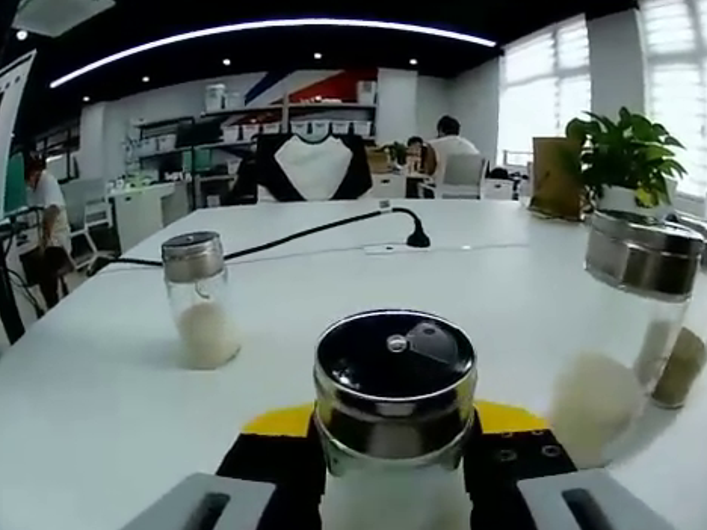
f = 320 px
- Report the depth value at the spot at (571, 234).
- 0.58 m
- distance from camera to the spot at (559, 103)?
- 2.49 m
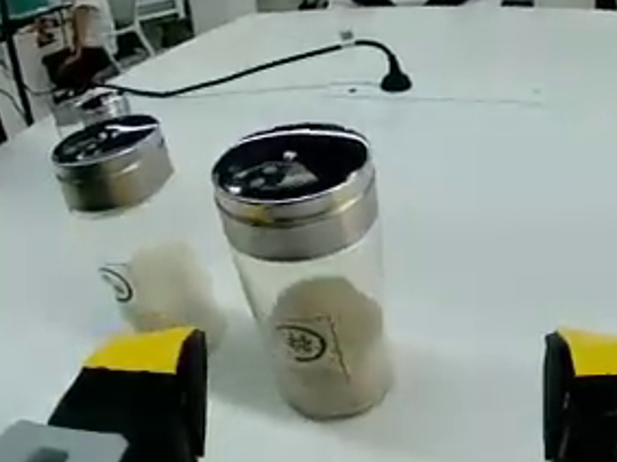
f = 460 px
- Report the depth value at the spot at (519, 349).
- 0.21 m
- distance from camera to the spot at (491, 96)?
- 0.46 m
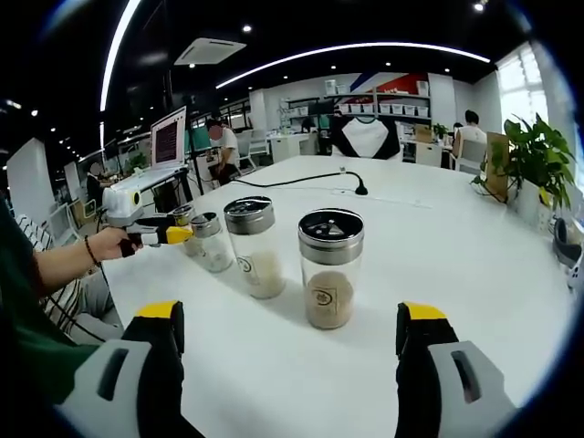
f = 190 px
- Report the depth value at the spot at (420, 134).
- 2.07 m
- distance from camera to the spot at (416, 193)?
- 0.48 m
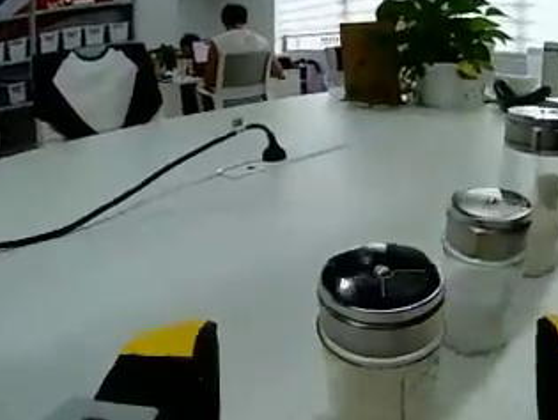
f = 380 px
- Report the depth value at the spot at (310, 4).
- 3.54 m
- distance from camera to the spot at (254, 55)?
- 2.52 m
